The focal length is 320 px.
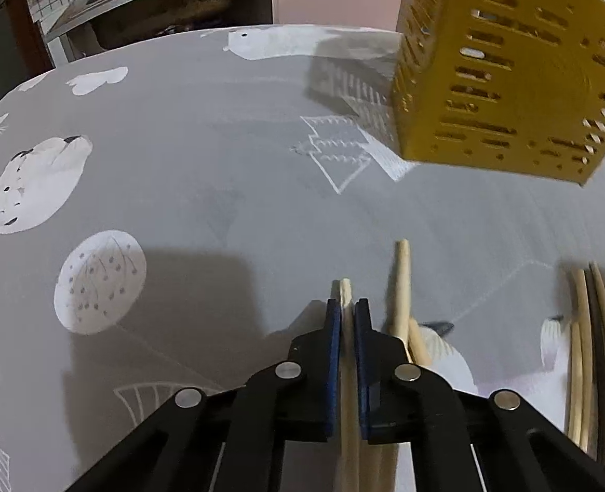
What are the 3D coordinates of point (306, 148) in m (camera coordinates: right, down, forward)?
(0.002, -0.055, 0.176)

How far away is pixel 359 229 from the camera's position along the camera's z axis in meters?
0.150

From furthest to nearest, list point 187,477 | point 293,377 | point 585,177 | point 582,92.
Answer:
point 585,177 > point 582,92 > point 293,377 > point 187,477

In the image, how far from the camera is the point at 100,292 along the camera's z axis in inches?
5.31

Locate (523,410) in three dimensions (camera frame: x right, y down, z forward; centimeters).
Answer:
(4.7, 3.7, 5.1)

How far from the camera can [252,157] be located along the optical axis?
0.569ft

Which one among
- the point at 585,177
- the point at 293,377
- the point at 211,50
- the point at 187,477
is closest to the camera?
the point at 187,477

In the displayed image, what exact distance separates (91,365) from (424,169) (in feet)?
0.660

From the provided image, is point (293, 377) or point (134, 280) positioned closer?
point (293, 377)

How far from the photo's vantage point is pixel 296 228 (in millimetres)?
151

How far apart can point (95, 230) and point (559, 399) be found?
24.9cm

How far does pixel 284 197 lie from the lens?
0.523 ft

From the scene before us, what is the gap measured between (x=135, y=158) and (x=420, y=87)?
17.2 centimetres

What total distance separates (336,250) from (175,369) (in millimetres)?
88

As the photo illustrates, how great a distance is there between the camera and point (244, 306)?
13.3 centimetres

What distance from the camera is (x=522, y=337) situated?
0.385 ft

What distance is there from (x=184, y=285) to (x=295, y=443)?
0.267ft

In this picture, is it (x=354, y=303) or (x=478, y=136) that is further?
(x=478, y=136)

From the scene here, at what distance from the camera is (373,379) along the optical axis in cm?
7.3

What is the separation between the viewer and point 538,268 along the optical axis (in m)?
0.134

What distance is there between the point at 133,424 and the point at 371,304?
11.6 centimetres

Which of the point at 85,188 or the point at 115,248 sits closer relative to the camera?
the point at 115,248

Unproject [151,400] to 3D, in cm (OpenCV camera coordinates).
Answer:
(-6.4, 6.4, 11.2)
